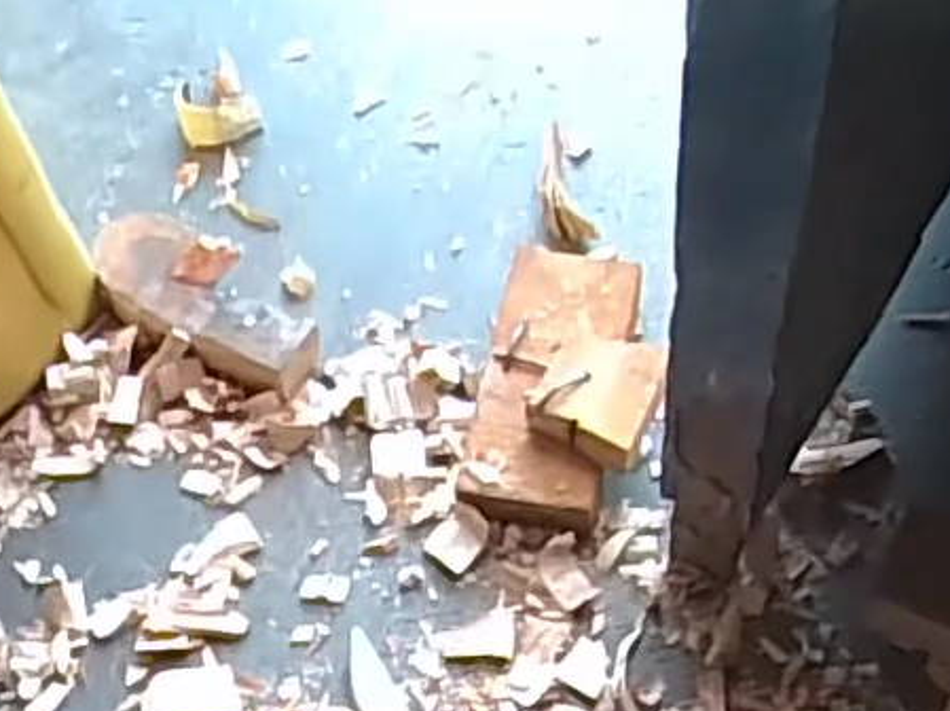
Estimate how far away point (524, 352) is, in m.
0.721
